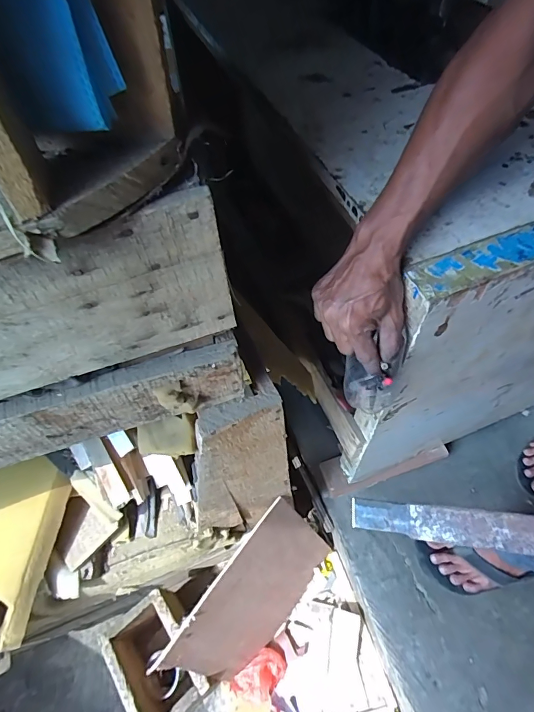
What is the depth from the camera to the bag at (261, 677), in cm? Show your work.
Opposite edges: (236, 696), (283, 650)
Actual span across the view ~ 13.2 cm
Span in the image = sqrt((283 - 236)**2 + (696 - 650)**2) = 66 px
Focal length ~ 400 px
Depth = focal length * actual span / span in the image = 400 * 13.2 / 66 = 80.0 cm
